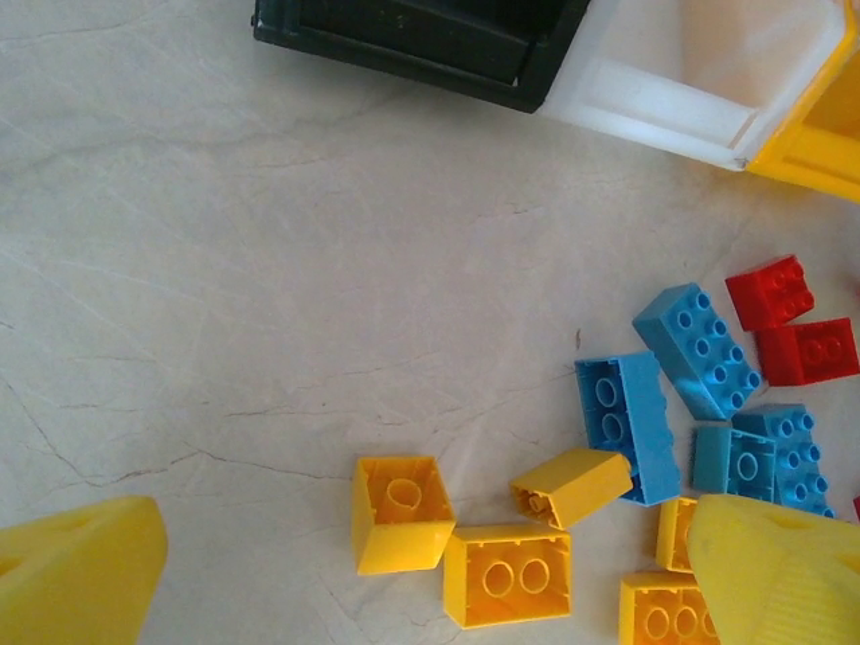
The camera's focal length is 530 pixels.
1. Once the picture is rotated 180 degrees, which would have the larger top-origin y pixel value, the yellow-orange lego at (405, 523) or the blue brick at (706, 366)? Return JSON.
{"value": "the blue brick"}
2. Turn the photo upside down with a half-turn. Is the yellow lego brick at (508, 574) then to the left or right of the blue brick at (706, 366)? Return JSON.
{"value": "right"}
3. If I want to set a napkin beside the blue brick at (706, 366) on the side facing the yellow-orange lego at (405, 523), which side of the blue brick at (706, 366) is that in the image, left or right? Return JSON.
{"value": "left"}
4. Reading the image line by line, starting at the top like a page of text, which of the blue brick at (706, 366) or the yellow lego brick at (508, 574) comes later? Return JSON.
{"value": "the yellow lego brick"}
